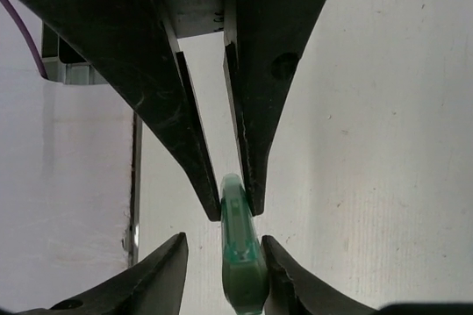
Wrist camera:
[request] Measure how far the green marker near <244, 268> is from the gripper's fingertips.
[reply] 4.8 centimetres
